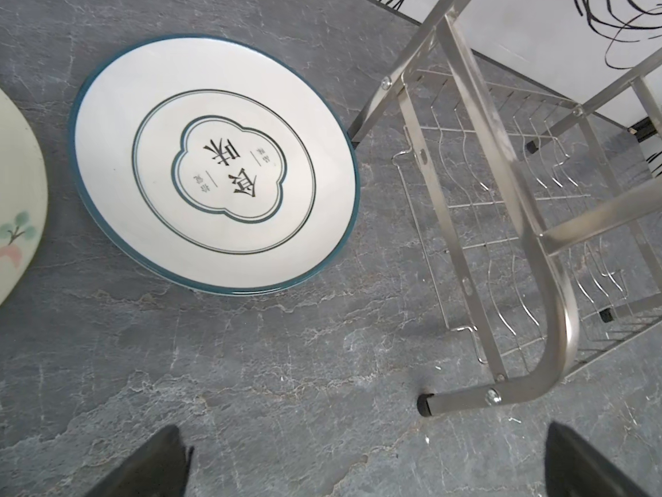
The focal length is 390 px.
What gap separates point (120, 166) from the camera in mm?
261

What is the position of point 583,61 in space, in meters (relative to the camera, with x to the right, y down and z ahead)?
(0.439, -0.303, 0.606)

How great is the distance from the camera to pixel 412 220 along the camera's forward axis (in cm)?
37.2

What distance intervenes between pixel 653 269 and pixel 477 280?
0.700 feet

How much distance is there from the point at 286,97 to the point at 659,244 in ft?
2.167

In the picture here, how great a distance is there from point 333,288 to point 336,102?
18.1 centimetres

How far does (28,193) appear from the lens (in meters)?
0.226

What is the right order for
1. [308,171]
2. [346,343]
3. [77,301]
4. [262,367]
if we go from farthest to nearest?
[308,171] > [346,343] > [262,367] > [77,301]

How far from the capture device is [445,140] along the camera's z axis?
1.434 feet

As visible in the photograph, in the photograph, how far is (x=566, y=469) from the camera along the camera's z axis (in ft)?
0.269

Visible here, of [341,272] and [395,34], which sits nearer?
[341,272]

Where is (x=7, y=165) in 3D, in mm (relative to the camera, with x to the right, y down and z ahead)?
(-177, -44, 230)

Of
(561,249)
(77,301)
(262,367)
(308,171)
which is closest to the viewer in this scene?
(561,249)

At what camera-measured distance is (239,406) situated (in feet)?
0.833

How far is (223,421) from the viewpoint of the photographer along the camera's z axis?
24.8cm

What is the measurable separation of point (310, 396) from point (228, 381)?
56mm

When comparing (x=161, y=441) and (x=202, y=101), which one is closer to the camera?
(x=161, y=441)

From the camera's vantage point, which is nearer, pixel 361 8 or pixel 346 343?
pixel 346 343

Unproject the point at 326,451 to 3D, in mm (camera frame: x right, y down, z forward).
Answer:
(-1, 125, 267)

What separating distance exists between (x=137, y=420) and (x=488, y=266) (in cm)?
32.7

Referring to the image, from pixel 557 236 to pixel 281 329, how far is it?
0.187 meters

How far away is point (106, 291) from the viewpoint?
0.245 m

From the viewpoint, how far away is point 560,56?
59.9 centimetres
